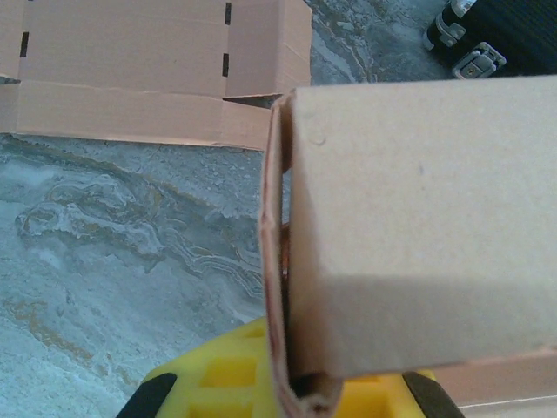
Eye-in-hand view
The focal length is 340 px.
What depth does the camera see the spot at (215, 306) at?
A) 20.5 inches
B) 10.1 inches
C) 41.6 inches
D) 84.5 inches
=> B
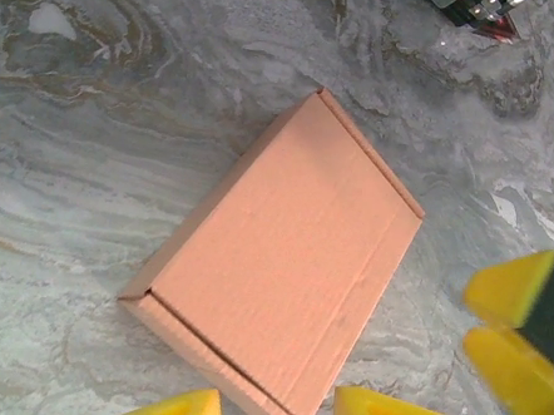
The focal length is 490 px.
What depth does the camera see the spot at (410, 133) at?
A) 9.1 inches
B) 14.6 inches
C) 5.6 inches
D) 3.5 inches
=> B
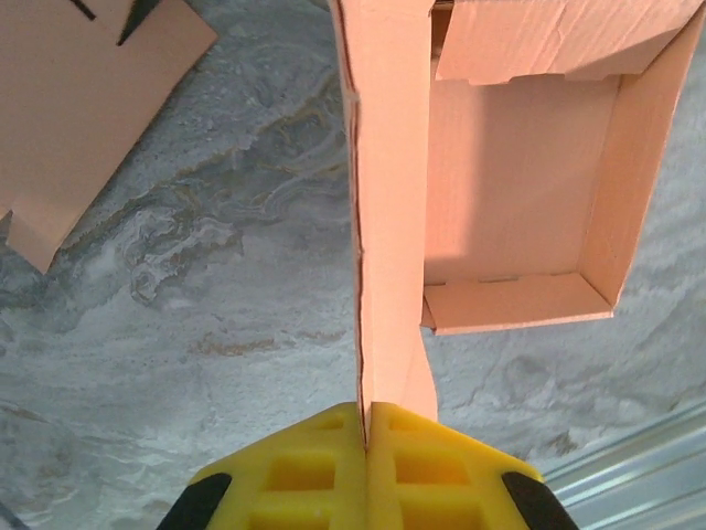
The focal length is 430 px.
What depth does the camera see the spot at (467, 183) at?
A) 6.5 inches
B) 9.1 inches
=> B
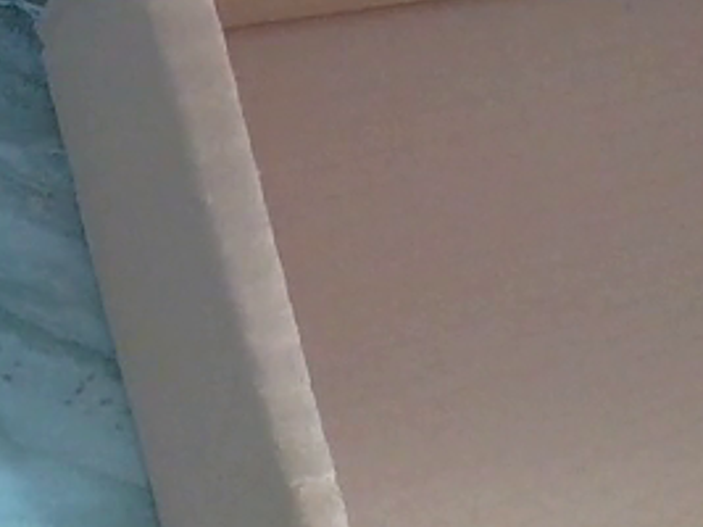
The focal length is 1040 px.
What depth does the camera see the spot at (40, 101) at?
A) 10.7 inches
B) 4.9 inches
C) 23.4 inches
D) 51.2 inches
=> B
